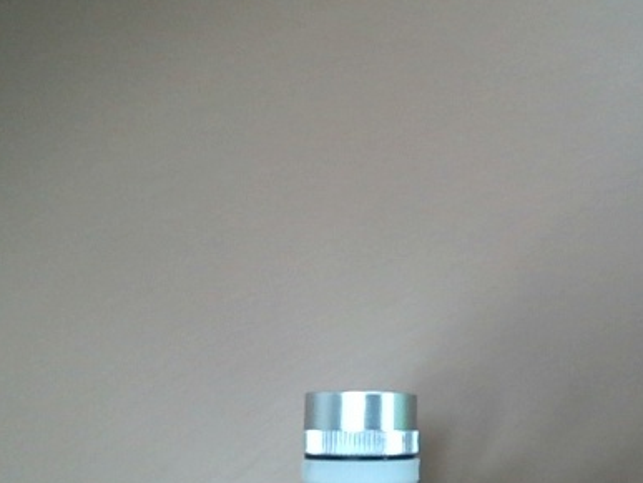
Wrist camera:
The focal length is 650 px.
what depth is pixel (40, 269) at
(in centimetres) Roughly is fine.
26
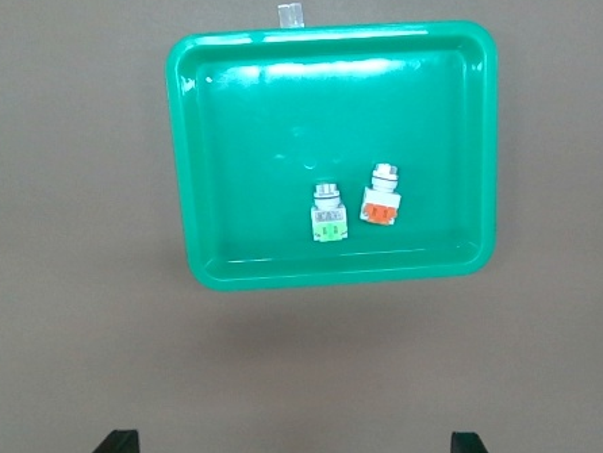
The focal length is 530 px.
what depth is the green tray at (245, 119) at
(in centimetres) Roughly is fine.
56
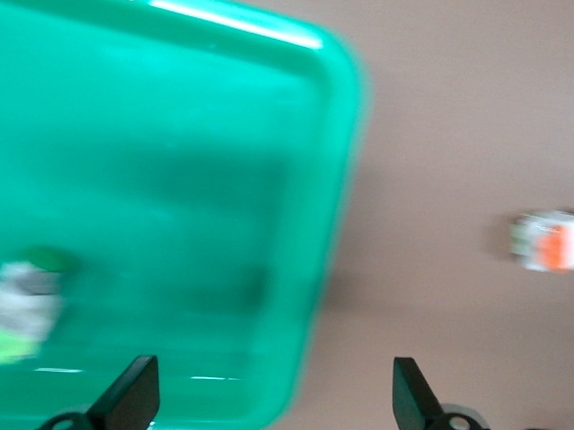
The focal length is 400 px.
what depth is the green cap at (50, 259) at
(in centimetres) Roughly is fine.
25
